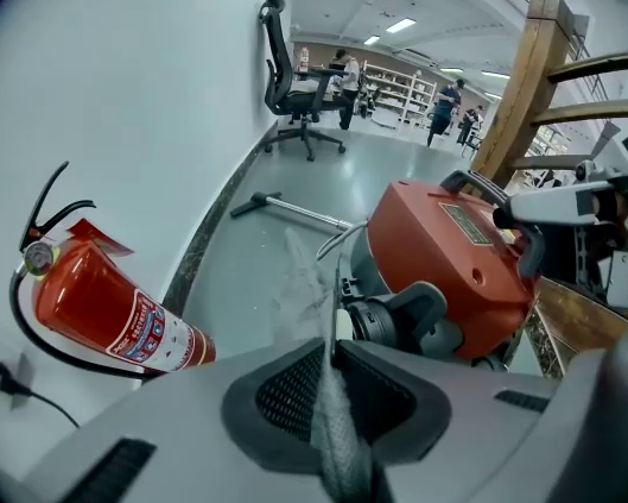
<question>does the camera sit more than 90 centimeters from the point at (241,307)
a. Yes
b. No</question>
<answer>b. No</answer>
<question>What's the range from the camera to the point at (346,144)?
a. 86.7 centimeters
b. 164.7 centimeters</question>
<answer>b. 164.7 centimeters</answer>
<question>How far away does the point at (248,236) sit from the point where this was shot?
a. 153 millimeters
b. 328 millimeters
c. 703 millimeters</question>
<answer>c. 703 millimeters</answer>
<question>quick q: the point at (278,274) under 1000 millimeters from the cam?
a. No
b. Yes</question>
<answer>b. Yes</answer>
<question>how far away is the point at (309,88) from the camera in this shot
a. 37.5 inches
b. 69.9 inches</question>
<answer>a. 37.5 inches</answer>
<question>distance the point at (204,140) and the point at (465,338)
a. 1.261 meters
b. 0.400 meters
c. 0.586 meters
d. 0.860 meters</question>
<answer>d. 0.860 meters</answer>
